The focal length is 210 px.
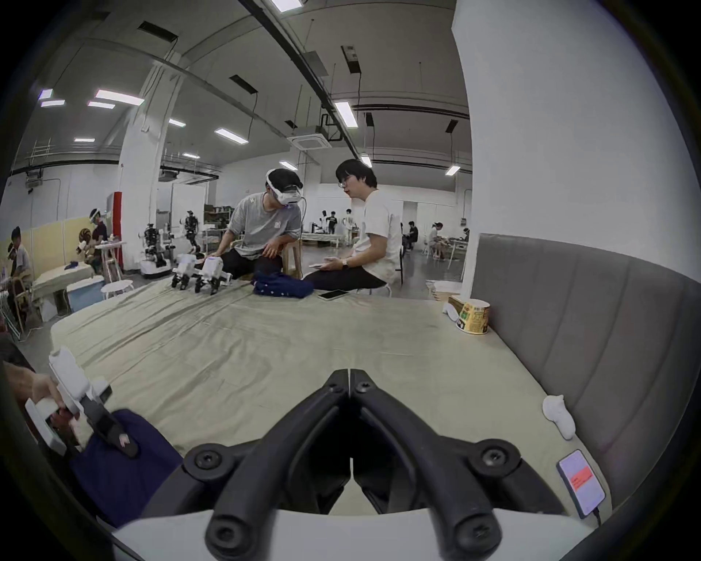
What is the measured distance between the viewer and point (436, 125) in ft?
20.184

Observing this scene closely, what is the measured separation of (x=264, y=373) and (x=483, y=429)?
0.487m

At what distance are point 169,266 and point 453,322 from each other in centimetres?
420.8

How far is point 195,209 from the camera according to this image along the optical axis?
423.7 centimetres

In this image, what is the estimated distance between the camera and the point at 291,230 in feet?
4.795

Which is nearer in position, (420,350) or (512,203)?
(420,350)

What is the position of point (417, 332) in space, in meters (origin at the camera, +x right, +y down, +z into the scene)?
(0.232, 0.179, 0.684)

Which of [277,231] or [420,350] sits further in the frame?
[277,231]

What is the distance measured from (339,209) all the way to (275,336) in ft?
28.222

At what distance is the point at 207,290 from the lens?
93.9 centimetres

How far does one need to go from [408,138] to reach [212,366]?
973.9 cm

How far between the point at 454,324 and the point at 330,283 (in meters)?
0.686

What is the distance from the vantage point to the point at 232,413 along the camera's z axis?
0.302 m

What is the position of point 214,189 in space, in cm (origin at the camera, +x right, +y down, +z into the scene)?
(-723.9, -491.5, 886.4)

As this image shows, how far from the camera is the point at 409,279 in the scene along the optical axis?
12.446 ft

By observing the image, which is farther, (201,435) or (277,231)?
(277,231)

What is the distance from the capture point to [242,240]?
1.432m

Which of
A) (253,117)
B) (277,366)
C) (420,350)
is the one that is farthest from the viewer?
(253,117)

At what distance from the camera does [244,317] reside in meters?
0.698

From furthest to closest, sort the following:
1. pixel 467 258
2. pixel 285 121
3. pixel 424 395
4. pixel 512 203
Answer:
pixel 285 121, pixel 467 258, pixel 512 203, pixel 424 395

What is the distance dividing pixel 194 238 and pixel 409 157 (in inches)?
333.44

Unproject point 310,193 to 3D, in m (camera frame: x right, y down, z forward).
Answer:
(-1.756, -3.867, 8.588)

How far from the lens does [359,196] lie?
1239 millimetres
